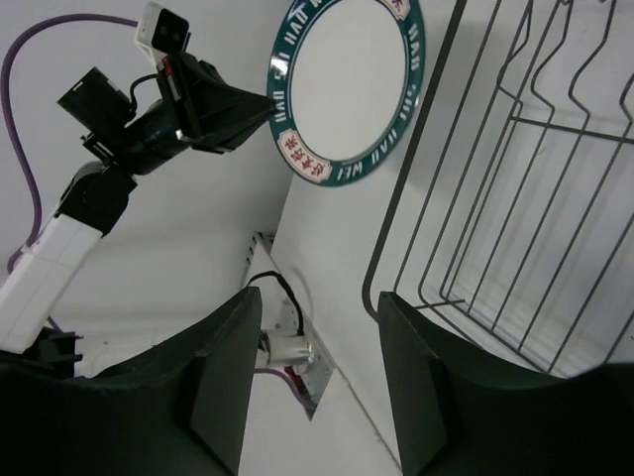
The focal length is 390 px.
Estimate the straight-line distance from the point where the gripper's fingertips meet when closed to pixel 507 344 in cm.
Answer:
27.5

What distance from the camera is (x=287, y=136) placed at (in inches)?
15.47

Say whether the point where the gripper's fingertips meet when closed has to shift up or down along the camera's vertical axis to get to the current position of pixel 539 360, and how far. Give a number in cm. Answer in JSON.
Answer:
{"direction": "down", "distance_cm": 8.3}

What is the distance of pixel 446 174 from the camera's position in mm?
454

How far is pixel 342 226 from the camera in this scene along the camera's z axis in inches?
24.91

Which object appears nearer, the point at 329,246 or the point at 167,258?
the point at 329,246

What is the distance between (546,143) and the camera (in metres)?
0.35

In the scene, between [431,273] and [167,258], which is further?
[167,258]

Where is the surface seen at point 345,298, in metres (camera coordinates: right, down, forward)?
(0.033, 0.088, 0.613)

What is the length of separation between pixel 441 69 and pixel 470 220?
19.0 centimetres

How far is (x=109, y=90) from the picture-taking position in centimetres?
41.6

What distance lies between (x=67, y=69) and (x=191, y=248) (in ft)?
1.39

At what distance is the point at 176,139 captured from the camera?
43.2 cm

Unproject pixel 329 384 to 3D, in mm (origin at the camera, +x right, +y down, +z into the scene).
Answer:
(8, 227, 624)

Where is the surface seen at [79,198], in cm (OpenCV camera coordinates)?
(-27.4, -4.9, 43.2)

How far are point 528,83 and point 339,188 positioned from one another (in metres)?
0.33

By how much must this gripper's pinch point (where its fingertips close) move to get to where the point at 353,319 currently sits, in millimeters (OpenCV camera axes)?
(47, 95, 442)

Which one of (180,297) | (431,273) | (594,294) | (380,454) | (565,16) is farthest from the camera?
(180,297)

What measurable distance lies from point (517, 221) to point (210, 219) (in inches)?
27.22

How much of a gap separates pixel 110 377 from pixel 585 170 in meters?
0.37

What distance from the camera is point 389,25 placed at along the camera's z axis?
31.4 cm

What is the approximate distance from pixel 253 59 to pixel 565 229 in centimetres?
64.3

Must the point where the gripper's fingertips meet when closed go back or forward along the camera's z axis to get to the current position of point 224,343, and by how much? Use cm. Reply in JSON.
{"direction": "back", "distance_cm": 5.5}

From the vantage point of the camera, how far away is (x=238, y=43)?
0.73 metres

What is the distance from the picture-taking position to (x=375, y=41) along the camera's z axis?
1.059ft

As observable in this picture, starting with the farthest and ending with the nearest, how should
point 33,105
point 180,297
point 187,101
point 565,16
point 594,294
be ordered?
point 180,297 > point 33,105 > point 187,101 > point 565,16 > point 594,294

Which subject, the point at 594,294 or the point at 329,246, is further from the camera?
the point at 329,246
